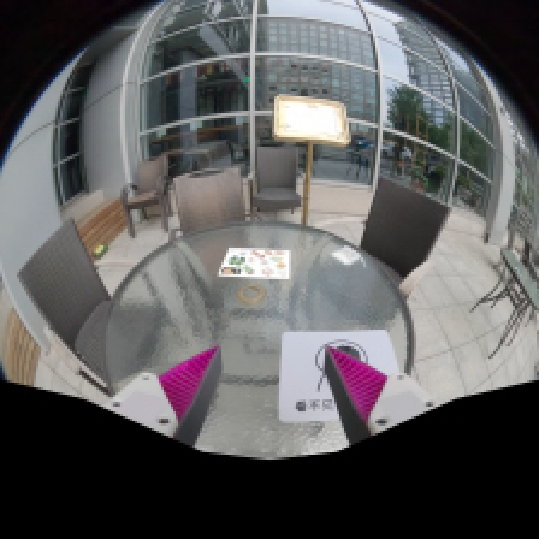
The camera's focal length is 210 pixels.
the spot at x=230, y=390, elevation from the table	0.0cm
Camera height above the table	40.4cm
